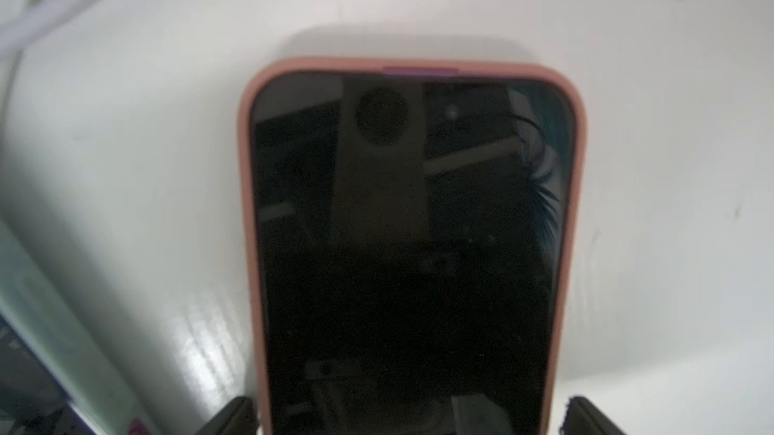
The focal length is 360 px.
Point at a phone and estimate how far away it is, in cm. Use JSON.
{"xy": [410, 168], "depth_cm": 7.8}
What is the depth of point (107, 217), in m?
0.079
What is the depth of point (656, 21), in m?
0.084
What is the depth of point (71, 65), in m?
0.071
